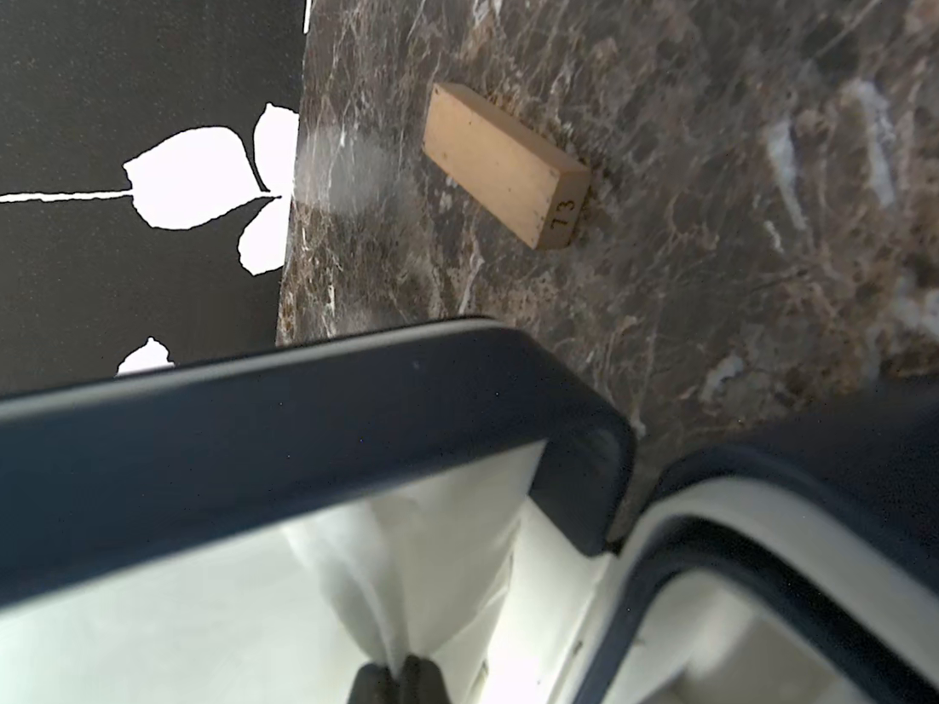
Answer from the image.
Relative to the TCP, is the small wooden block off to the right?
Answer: yes
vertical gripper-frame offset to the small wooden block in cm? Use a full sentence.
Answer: Viewed through the wrist-mounted camera, the small wooden block is displaced vertically from the gripper's boresight by 5.5 centimetres up.
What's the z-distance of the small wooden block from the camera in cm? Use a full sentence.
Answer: Seen from the camera, the small wooden block lies at a depth of 18.3 centimetres.
